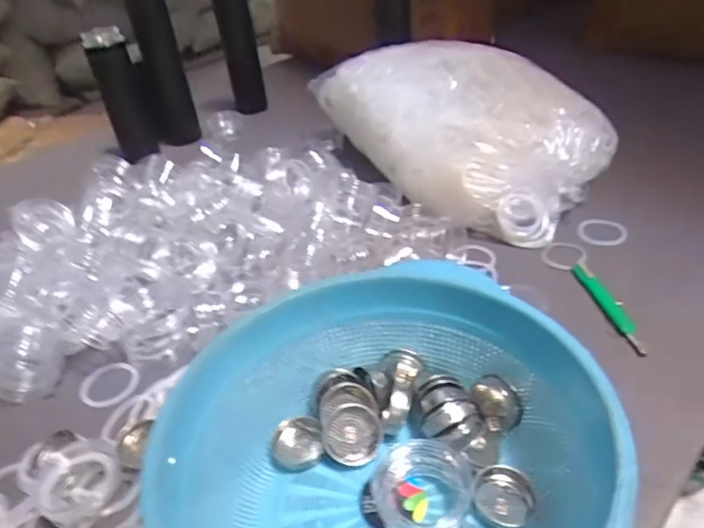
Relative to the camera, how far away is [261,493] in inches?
16.59

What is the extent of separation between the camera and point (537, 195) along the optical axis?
71.9 cm

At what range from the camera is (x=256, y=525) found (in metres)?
0.40

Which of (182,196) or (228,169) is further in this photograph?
(228,169)

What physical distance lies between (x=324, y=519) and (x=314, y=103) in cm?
79.5

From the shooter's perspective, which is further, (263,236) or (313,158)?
(313,158)

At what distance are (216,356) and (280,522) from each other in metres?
0.13

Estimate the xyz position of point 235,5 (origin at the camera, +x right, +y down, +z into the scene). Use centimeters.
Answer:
(-22.6, -50.2, 106.5)

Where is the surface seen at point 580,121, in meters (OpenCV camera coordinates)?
(0.318, -0.197, 0.760)

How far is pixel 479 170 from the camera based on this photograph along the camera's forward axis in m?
0.70

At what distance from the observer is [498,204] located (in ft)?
2.32

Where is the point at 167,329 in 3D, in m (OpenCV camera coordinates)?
(-0.200, 0.071, 0.594)

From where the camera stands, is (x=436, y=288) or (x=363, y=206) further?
(x=363, y=206)

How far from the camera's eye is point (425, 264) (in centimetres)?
44.6

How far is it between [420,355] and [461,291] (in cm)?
7.4

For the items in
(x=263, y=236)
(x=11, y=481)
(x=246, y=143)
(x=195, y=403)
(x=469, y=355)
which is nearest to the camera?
(x=195, y=403)

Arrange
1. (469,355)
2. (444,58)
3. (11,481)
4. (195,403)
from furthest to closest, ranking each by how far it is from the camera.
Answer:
(444,58) → (11,481) → (469,355) → (195,403)

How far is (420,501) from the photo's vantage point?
40.2 cm

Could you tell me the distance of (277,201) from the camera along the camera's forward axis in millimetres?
724

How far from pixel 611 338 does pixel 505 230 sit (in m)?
0.21

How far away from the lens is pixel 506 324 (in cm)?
41.3

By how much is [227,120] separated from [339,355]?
0.76 m

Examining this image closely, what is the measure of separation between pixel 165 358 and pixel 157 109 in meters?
0.60
